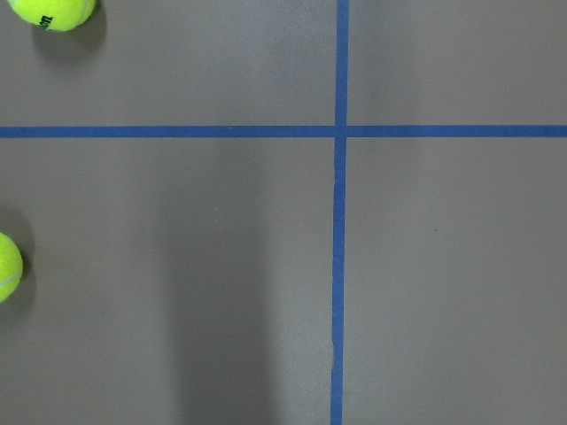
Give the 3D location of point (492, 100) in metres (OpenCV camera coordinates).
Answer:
(0.175, -0.093, 0.343)

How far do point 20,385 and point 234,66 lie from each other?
13.72 inches

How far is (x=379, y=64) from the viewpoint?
34.8cm

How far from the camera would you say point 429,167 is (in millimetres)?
348

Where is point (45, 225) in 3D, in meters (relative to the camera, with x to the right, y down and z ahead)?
(-0.215, 0.013, 0.368)

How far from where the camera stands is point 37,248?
1.210 feet

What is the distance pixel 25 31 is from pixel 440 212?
1.314 ft

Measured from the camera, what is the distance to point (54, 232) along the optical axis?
0.368 m

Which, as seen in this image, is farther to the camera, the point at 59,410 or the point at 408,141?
the point at 59,410

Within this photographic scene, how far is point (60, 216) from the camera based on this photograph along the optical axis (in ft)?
1.204

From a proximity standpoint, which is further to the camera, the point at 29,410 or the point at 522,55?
the point at 29,410

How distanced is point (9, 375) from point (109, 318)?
111 millimetres

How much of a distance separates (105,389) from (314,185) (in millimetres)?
263

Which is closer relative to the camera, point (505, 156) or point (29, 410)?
point (505, 156)

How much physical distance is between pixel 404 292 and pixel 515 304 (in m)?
0.094

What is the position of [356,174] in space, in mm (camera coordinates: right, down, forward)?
(63, -31, 352)

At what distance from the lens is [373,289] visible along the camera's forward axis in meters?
0.354

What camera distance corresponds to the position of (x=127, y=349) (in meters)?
0.367

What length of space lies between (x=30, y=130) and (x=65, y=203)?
0.073 m

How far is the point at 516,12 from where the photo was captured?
340 millimetres

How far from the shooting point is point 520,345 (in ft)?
1.142
